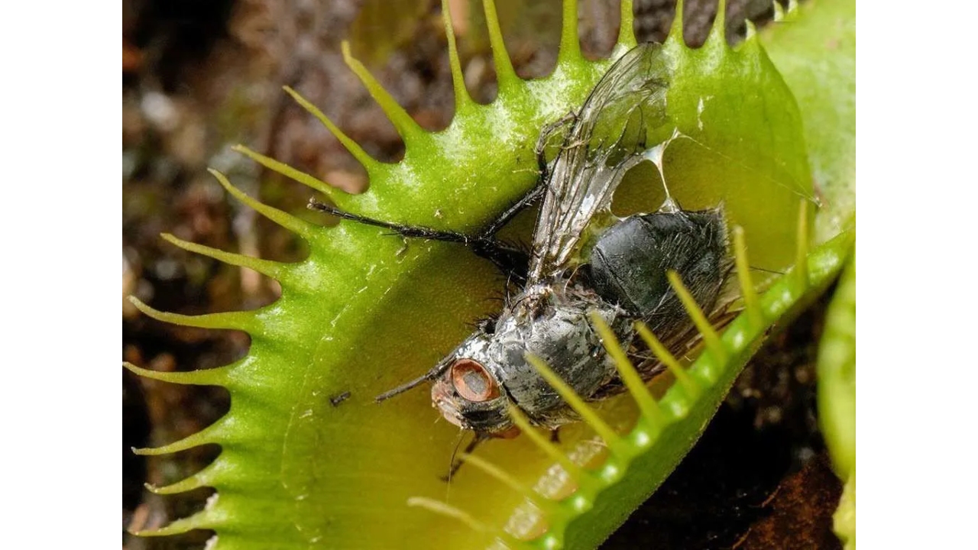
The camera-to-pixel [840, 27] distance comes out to 2.0 in.
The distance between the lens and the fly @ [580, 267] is 1.8 in.
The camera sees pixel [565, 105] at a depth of 1.8 in.
